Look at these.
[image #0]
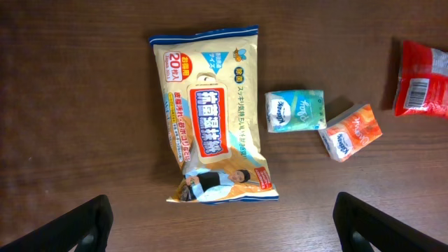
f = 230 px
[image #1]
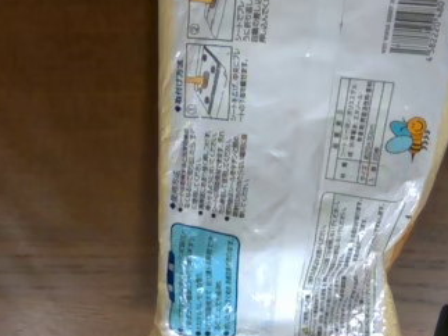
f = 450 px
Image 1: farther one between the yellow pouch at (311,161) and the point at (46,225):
the point at (46,225)
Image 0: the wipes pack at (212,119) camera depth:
11.1in
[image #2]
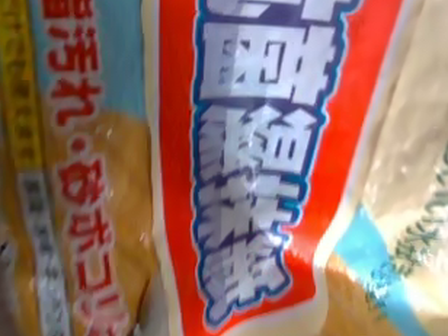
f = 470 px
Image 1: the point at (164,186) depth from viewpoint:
8.1in
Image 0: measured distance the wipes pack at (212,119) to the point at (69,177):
7.7in
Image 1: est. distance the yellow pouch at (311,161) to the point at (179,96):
2.4in
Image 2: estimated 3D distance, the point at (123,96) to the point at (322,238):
2.2in
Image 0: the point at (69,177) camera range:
11.1in
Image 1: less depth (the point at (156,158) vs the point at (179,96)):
the point at (179,96)
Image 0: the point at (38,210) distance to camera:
10.9in
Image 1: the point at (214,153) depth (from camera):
7.6in
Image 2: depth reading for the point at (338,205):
4.0in
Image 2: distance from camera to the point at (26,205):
2.8in
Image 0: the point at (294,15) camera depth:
12.7in
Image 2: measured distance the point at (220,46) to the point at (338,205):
1.7in
